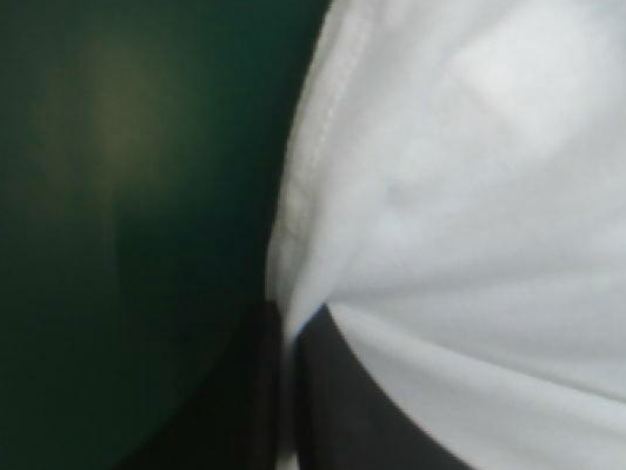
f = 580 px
camera to point <86, 191> distance pls
Use mm.
about 116 mm

Give me the direct distance from point <450, 388> to point <144, 106>. Use mm.
about 88 mm

closer one? point <450, 388> / point <378, 7>
point <378, 7>

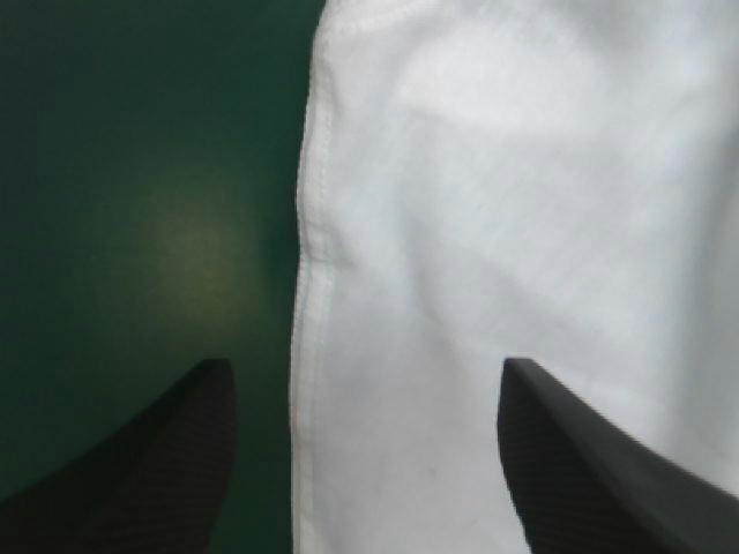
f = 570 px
camera to point <36, 435> distance pls
Use mm.
about 171 mm

Give me the direct distance from point <662, 476> to point <596, 519>. Use mm.
about 10 mm

closer one? point <201, 443> / point <333, 524>
point <201, 443>

